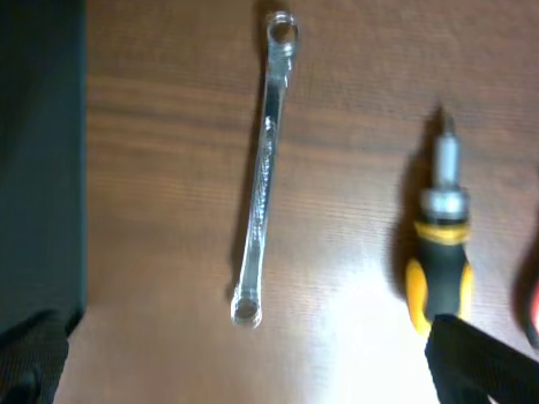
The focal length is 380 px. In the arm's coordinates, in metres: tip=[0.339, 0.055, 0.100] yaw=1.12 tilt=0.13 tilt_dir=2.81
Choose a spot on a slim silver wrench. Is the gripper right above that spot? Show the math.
Slim silver wrench: pixel (263, 162)
Going straight down, the gripper lands at: (250, 196)
Gap right in the picture ≈ 0.007 m
Gap up in the picture ≈ 0.019 m
Picture right, in the arm's axes = (cos(yaw), sin(yaw)) = (cos(1.12), sin(1.12)) = (0.436, 0.900)
Picture up, in the arm's axes = (-sin(yaw), cos(yaw)) = (-0.900, 0.436)
Move = gap right × picture right + gap up × picture up = 0.007 × (0.436, 0.900) + 0.019 × (-0.900, 0.436) = (-0.014, 0.015) m
New position = tip + move = (0.339, 0.055) + (-0.014, 0.015) = (0.325, 0.070) m
Distance to move = √((-0.014)² + 0.015²) = 0.021 m
Lined up (within 0.02 m)? 0.021 ≥ 0.02, so no
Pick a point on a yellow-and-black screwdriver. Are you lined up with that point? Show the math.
Yellow-and-black screwdriver: pixel (440, 260)
Going straight down, the gripper lands at: (250, 196)
Gap right in the picture ≈ 0.094 m
Gap up in the picture ≈ -0.025 m
Picture right, in the arm's axes = (cos(yaw), sin(yaw)) = (cos(1.12), sin(1.12)) = (0.436, 0.900)
Picture up, in the arm's axes = (-sin(yaw), cos(yaw)) = (-0.900, 0.436)
Move = gap right × picture right + gap up × picture up = 0.094 × (0.436, 0.900) + (-0.025) × (-0.900, 0.436) = (0.063, 0.074) m
New position = tip + move = (0.339, 0.055) + (0.063, 0.074) = (0.402, 0.129) m
Distance to move = √(0.063² + 0.074²) = 0.097 m
Lined up (within 0.02 m)? 0.097 ≥ 0.02, so no
